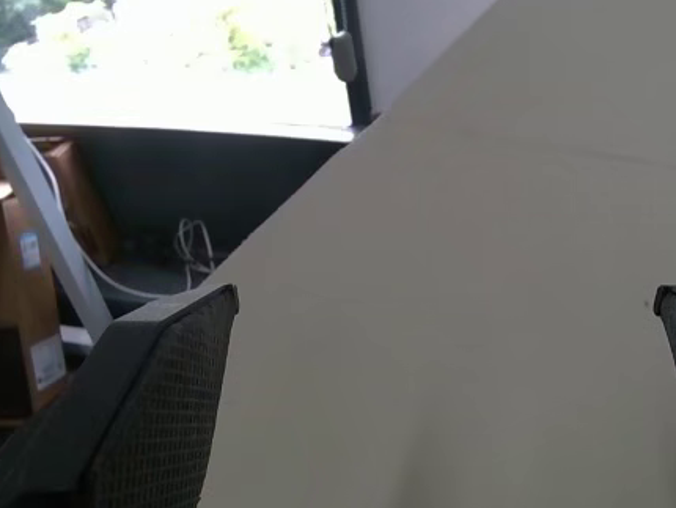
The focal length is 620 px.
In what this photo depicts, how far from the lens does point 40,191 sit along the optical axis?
98.7 cm

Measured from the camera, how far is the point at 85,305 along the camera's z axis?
3.462ft

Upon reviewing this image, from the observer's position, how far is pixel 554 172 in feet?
0.97

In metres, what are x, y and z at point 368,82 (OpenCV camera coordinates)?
(0.051, -0.279, 1.014)

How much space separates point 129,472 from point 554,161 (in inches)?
10.97

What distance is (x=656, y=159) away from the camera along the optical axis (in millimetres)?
293

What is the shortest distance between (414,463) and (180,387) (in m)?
0.12

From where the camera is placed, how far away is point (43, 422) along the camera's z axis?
0.209 feet

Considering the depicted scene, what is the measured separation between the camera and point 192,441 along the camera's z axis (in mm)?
83

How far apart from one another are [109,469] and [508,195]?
0.819ft

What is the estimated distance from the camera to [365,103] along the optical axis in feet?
3.38

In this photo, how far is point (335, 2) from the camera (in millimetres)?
965

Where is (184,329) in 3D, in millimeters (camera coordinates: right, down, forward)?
(-19, 10, 81)

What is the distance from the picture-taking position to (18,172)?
0.97 metres

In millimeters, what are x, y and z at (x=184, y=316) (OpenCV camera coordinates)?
(-20, 8, 83)

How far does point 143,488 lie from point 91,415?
0.01 m
